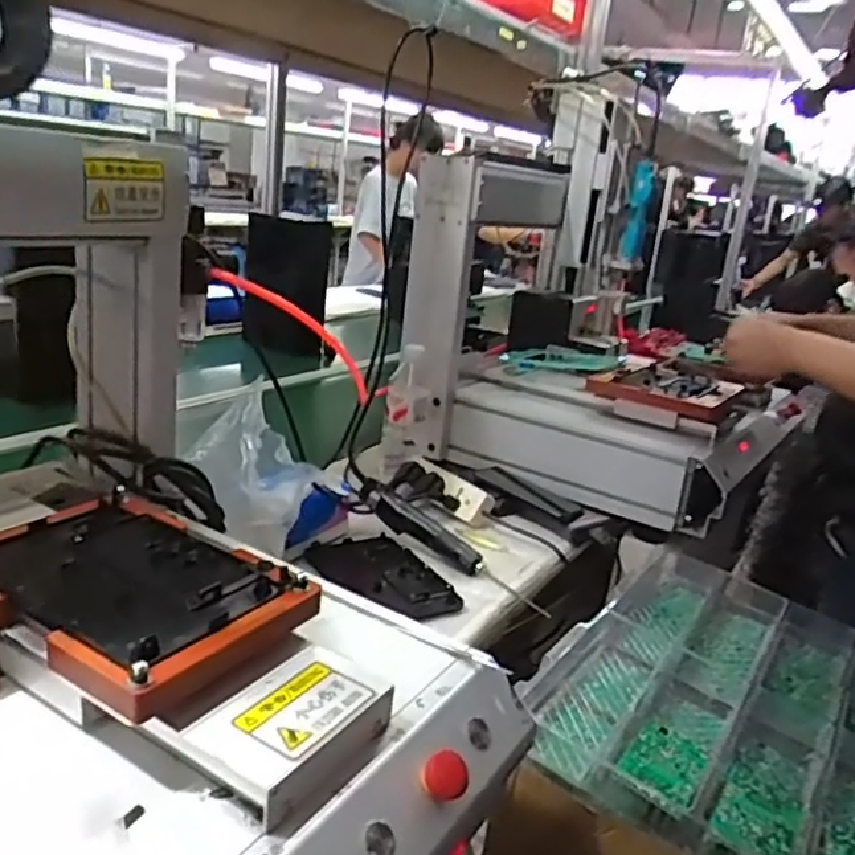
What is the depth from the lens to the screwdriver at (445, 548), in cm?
105.3
